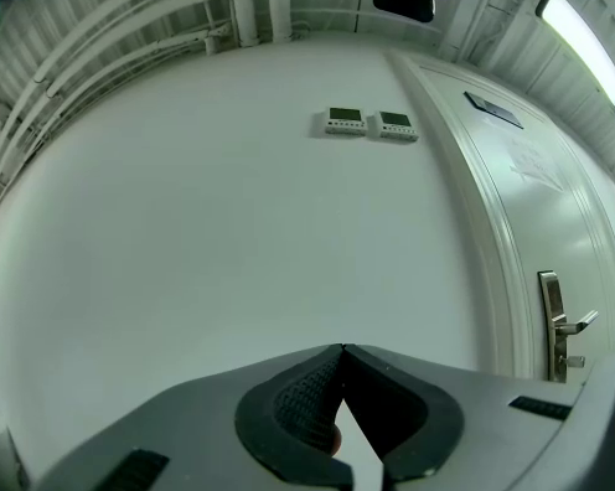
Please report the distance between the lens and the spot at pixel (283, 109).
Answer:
about 16 inches
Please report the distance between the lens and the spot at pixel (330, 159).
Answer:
about 13 inches
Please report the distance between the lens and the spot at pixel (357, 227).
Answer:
about 10 inches
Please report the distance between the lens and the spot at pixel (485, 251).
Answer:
about 9 inches
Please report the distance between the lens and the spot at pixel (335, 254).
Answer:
about 10 inches
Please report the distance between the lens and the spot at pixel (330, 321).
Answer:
about 9 inches
